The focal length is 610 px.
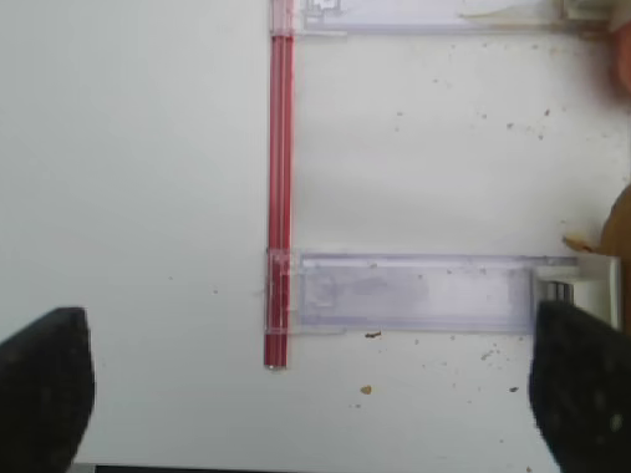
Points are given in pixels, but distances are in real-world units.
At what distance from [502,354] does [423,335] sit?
0.04m

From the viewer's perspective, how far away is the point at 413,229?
0.28 meters

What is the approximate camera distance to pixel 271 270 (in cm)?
28.6

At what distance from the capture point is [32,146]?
288mm

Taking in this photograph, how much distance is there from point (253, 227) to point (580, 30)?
0.18 metres

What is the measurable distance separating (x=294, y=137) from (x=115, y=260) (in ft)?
0.34

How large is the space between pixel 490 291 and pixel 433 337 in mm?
34

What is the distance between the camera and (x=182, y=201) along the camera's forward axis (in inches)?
11.29

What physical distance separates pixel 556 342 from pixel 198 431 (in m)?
0.22

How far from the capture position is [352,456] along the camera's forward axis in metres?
0.29

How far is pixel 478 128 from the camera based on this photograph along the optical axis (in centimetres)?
28.2

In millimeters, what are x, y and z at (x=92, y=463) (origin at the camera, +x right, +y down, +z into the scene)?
(-105, 107, 295)

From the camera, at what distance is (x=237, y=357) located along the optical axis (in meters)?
0.29

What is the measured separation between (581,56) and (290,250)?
0.16m

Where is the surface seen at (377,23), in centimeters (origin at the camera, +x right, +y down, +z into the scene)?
(2.9, -10.0, 28.2)

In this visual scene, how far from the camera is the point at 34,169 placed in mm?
289

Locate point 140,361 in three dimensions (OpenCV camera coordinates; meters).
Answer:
(-0.082, 0.058, 0.289)

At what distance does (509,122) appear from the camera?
28.1 cm
